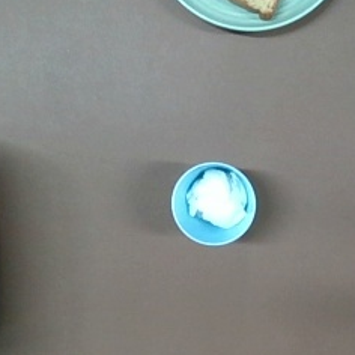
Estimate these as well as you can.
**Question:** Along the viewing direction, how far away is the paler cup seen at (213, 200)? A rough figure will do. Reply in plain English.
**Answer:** Its depth is about 23 in.

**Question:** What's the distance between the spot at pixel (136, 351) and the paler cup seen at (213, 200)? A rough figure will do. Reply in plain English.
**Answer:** Roughly 8 in.

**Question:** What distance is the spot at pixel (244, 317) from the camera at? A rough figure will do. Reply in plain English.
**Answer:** The camera is 25 in from the spot at pixel (244, 317).

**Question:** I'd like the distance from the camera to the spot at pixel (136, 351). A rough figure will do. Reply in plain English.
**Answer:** 25 in from the camera.

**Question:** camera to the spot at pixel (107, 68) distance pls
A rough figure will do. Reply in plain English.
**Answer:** Close to 24 in.

